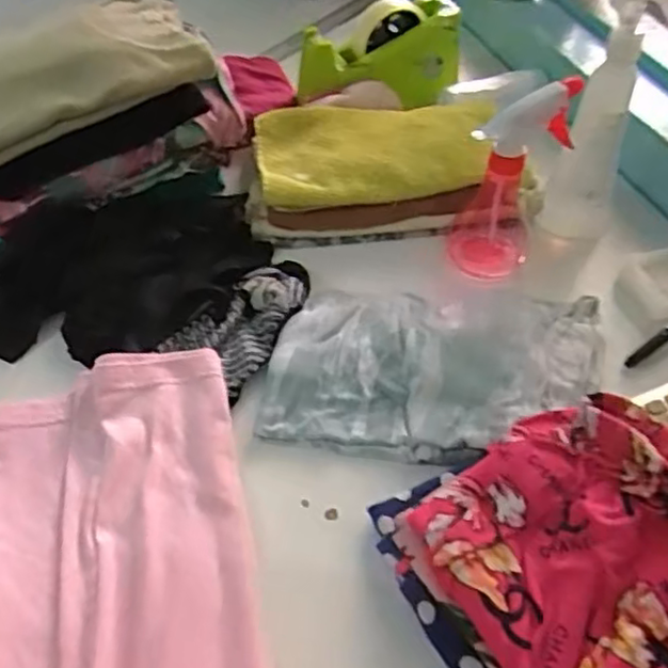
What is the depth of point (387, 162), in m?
0.715
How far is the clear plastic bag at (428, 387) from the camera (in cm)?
57.4
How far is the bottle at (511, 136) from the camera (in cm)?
62.0
